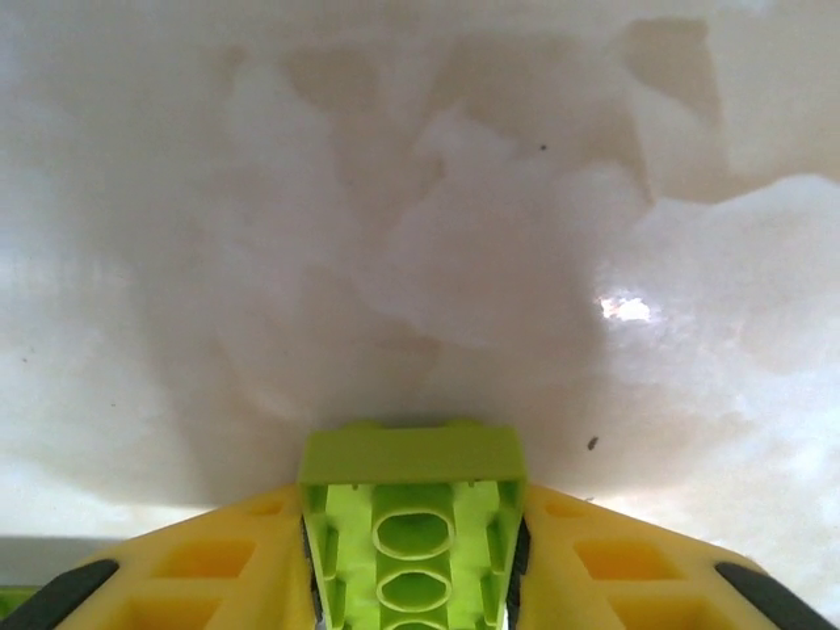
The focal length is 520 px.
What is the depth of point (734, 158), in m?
0.062
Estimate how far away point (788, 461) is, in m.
0.092
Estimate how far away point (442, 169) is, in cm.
6.2
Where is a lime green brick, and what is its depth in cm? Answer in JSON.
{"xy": [412, 511], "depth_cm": 7.5}
